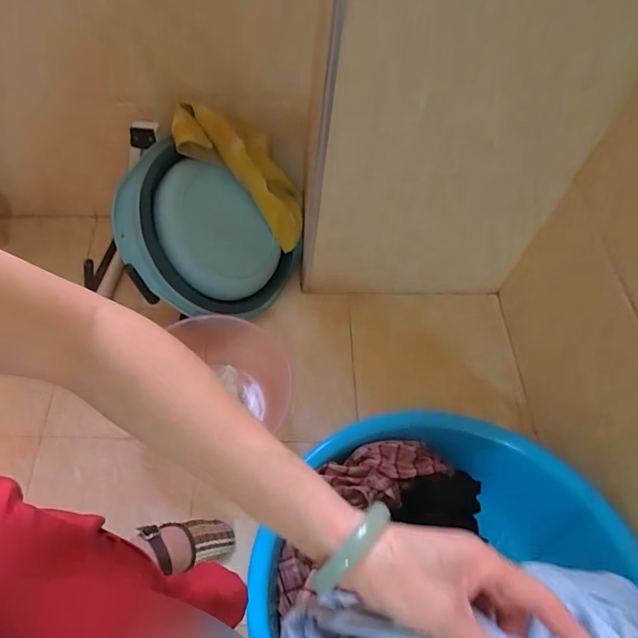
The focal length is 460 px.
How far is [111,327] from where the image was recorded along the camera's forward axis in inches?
10.97

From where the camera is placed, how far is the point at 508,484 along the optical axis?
65.1 cm

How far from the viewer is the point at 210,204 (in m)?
0.820

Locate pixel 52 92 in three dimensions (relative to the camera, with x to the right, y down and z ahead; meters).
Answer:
(-0.525, -0.439, 0.883)

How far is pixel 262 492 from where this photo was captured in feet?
0.886

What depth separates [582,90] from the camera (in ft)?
2.304

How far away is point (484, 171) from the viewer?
0.807 metres

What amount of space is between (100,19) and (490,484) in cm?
94.0

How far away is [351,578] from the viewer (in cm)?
25.6

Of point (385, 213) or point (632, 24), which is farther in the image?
point (385, 213)

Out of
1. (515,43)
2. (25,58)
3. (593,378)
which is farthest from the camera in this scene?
(25,58)

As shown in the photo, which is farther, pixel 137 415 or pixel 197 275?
pixel 197 275

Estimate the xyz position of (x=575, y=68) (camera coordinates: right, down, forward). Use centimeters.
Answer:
(30.9, -30.4, 67.5)

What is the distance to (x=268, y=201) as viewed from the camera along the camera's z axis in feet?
3.049

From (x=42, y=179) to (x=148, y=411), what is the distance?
3.234 feet

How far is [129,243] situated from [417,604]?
0.719 metres

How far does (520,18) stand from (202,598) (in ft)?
2.342

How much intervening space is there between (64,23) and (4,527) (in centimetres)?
82.8

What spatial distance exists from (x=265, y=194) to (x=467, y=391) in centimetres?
55.3

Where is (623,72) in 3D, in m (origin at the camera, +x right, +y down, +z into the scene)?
(0.374, -0.304, 0.697)

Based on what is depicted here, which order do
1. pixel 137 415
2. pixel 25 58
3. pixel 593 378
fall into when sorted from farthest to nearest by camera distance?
pixel 25 58 > pixel 593 378 > pixel 137 415

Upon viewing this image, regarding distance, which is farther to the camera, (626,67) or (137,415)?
(626,67)

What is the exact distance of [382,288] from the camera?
103.2 centimetres
